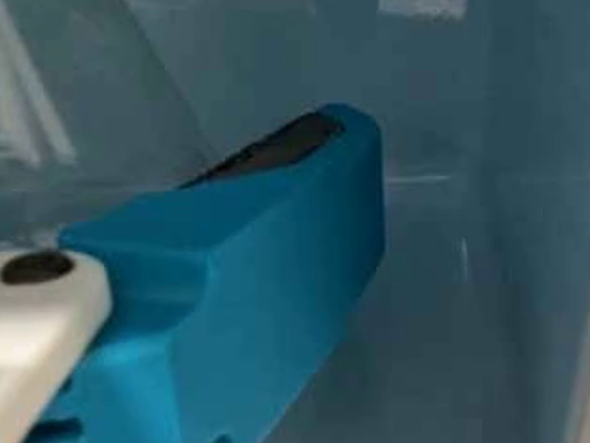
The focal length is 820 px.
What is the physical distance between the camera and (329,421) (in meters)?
0.167

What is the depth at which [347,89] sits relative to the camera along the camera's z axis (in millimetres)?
218

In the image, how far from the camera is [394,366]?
17.5 cm

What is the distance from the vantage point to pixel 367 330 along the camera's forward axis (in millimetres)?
185
